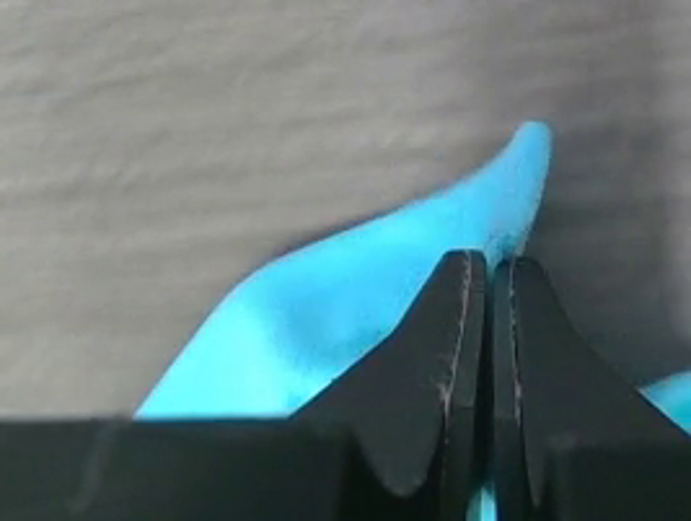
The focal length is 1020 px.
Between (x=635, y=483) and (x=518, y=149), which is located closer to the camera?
(x=635, y=483)

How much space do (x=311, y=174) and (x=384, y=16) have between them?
2.9cm

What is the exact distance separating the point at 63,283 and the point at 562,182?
0.308ft

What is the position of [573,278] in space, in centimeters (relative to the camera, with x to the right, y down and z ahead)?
(3.6, 0.3, 15.8)

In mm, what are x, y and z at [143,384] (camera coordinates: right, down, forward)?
(-35, 22, 192)

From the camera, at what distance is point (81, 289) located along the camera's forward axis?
193 mm

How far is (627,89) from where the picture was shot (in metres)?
0.148

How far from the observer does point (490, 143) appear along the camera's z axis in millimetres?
158

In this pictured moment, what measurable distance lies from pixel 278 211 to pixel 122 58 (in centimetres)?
3.8

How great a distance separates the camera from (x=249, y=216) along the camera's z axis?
0.581 ft

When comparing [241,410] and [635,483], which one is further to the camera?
[241,410]

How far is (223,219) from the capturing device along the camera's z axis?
0.179m

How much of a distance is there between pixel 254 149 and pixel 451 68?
0.122ft

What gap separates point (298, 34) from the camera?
166mm

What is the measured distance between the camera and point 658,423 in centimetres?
8.4

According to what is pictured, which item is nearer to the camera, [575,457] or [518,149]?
[575,457]

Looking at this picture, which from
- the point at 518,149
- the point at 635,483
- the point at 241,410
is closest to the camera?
the point at 635,483

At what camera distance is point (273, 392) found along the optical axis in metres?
0.171

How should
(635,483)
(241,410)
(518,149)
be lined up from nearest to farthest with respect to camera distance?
(635,483), (518,149), (241,410)

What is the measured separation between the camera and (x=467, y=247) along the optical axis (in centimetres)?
15.6

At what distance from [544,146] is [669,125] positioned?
0.019 metres

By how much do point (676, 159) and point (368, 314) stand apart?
55 millimetres

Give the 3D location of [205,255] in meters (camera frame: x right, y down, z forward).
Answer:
(-0.023, -0.001, 0.182)
